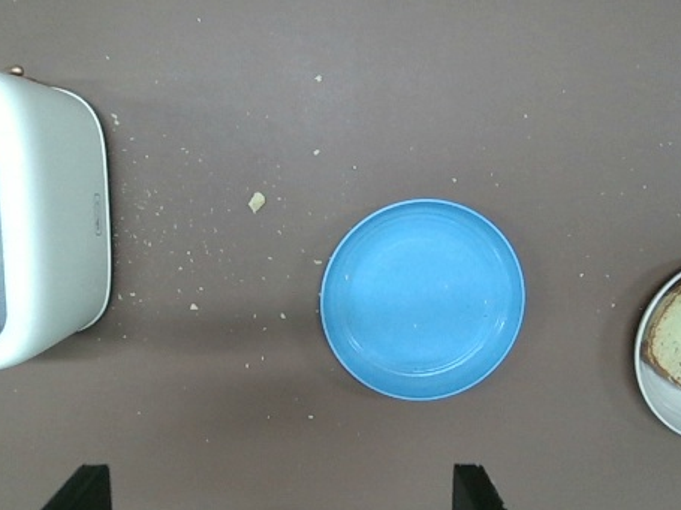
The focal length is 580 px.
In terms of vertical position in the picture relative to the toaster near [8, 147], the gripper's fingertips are further down.
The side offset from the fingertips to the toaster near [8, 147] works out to 21 centimeters left.
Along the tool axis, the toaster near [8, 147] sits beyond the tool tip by 25 centimeters.
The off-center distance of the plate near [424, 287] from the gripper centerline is 11 centimeters right.
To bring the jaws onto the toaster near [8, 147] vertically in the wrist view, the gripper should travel 12 centimeters up.
